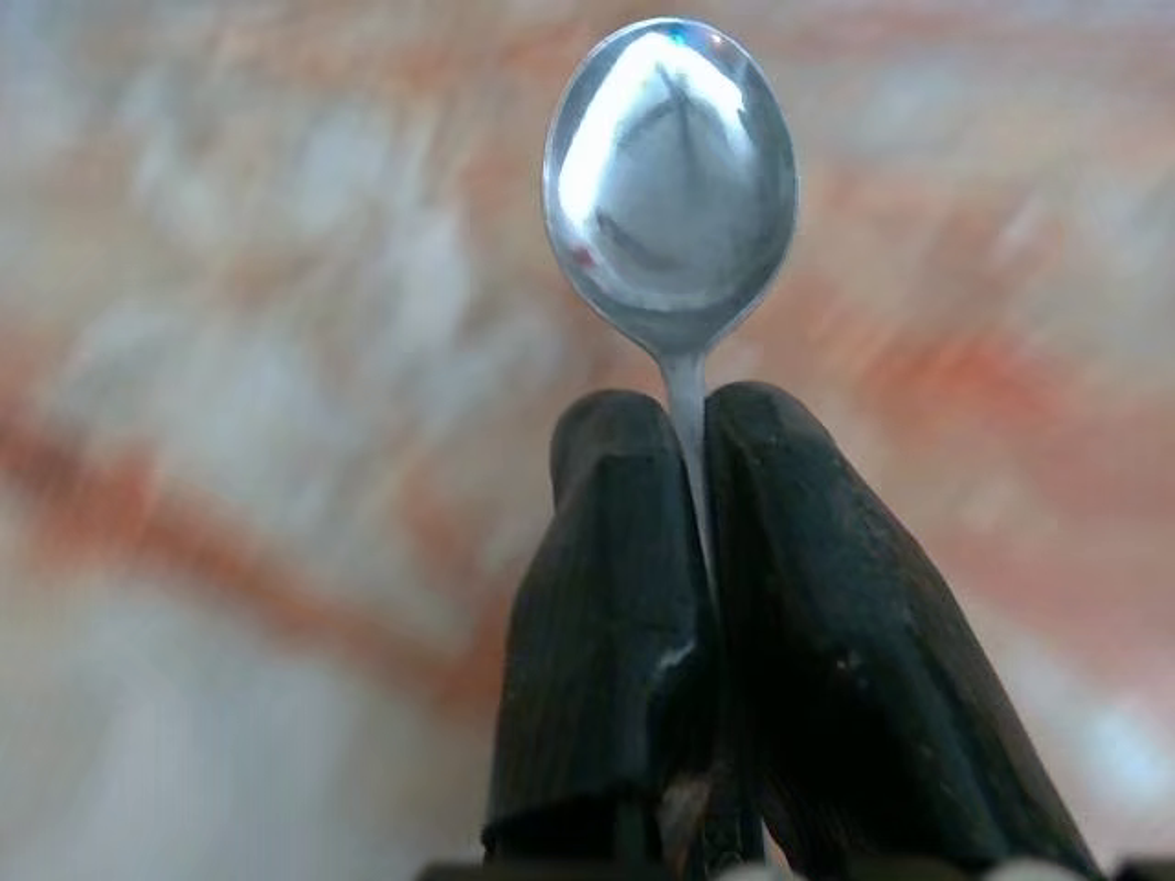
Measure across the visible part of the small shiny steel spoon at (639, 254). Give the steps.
Actual size: about 3.6 cm
Endpoints: (546, 226), (762, 292)
Size in the image = sqrt((762 - 546)^2 + (292 - 226)^2) = 226 px
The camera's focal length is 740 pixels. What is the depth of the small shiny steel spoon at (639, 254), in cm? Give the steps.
Distance from the camera = focal length * actual size / size in the image = 740 * 3.6 / 226 = 11.8 cm
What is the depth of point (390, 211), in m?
0.21
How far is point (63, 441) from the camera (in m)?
0.16
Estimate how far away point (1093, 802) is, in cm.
11.8
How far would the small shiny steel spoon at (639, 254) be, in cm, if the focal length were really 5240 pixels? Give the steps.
Distance from the camera = focal length * actual size / size in the image = 5240 * 3.6 / 226 = 83.5 cm
